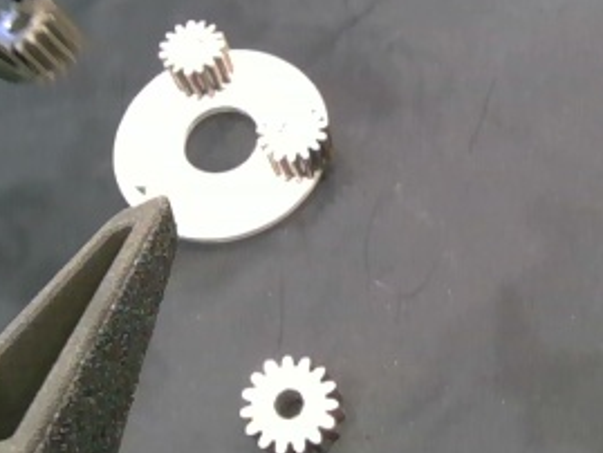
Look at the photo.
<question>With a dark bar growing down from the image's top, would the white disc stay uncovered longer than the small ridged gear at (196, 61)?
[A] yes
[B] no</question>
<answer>[A] yes</answer>
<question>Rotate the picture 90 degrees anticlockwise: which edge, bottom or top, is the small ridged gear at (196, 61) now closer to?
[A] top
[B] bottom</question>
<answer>[B] bottom</answer>
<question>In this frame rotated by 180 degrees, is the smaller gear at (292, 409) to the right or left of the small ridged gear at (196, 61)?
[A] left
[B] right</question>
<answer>[A] left</answer>
